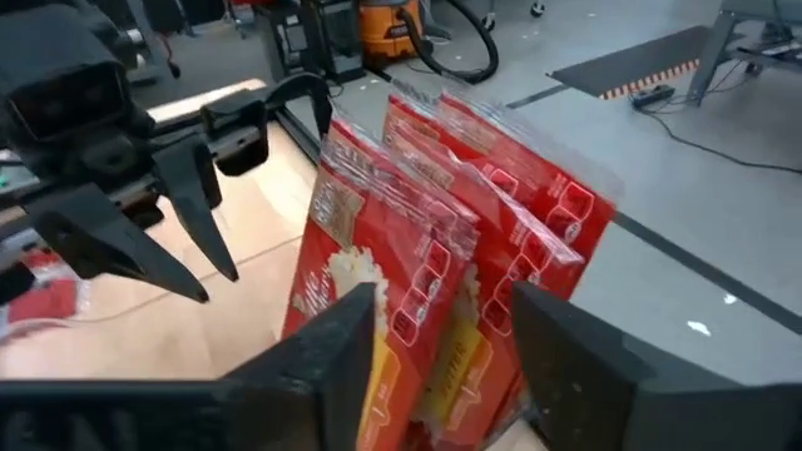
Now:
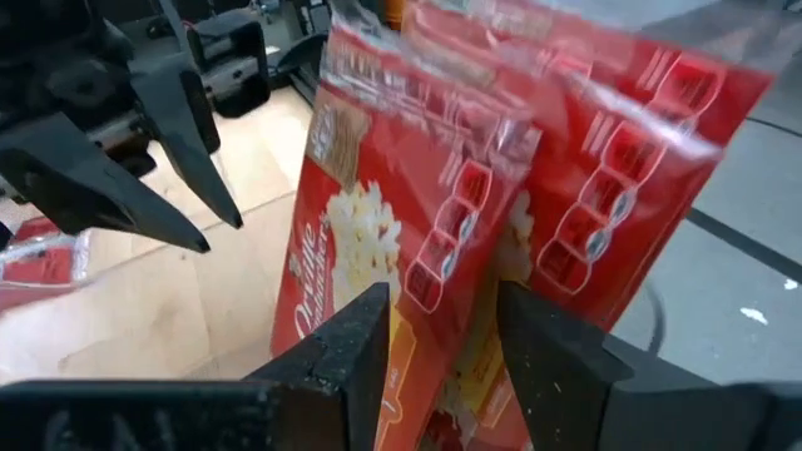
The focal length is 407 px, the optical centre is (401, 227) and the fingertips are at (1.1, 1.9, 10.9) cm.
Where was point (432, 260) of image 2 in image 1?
[410, 309]
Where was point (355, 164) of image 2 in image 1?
[351, 232]
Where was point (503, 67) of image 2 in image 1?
[460, 174]
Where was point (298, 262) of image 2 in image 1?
[302, 301]
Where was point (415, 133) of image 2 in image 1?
[397, 216]
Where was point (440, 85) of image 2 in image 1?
[415, 186]
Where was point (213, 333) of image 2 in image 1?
[215, 357]
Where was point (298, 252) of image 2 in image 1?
[302, 293]
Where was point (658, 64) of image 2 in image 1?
[559, 183]
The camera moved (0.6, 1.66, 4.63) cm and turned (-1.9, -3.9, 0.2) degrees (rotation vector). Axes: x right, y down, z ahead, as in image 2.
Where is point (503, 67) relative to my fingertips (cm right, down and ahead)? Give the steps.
In image 1: (460, 174)
Lens distortion: small
Corrected for the turn = (460, 174) rotated by (1.9, 3.9, -0.2) degrees = (489, 159)
Parallax in y = 159 - 67 = 92 px
Pixels from centre = 159 - 227 = -68 px
Depth = (focal length * move down - pixels from centre * move ahead) / parallax = (407 * 1.66 - (-68) * 4.63) / 92 = (675.62 - (-314.84)) / 92 = 990.46 / 92 = 10.8 cm
Right of the camera = (x - centre x) * depth / focal length = (503 - 401) * 10.8 / 407 = 2.7 cm
Down from the camera = (y - centre y) * depth / focal length = (67 - 227) * 10.8 / 407 = -4.2 cm
Offset = (right, down, depth) - fingertips = (2.7, -4.2, 10.8) - (1.1, 1.9, 10.9) = (1.6, -6.1, -0.1) cm
Between the fingers? no
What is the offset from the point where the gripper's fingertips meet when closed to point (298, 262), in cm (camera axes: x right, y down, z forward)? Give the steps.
In image 1: (302, 301)
Lens distortion: small
Corrected for the turn = (302, 301) rotated by (1.9, 3.9, -0.2) degrees = (332, 286)
Parallax in x = 332 - 298 = 34 px
Pixels from centre = 332 - 401 = -69 px
Depth = (focal length * move right - pixels from centre * move ahead) / parallax = (407 * 0.6 - (-69) * 4.63) / 34 = (244.2 - (-319.47)) / 34 = 563.67 / 34 = 16.6 cm
Right of the camera = (x - centre x) * depth / focal length = (298 - 401) * 16.6 / 407 = -4.2 cm
Down from the camera = (y - centre y) * depth / focal length = (262 - 227) * 16.6 / 407 = 1.4 cm
Offset = (right, down, depth) - fingertips = (-4.2, 1.4, 16.6) - (1.1, 1.9, 10.9) = (-5.3, -0.5, 5.7) cm
Between the fingers? no
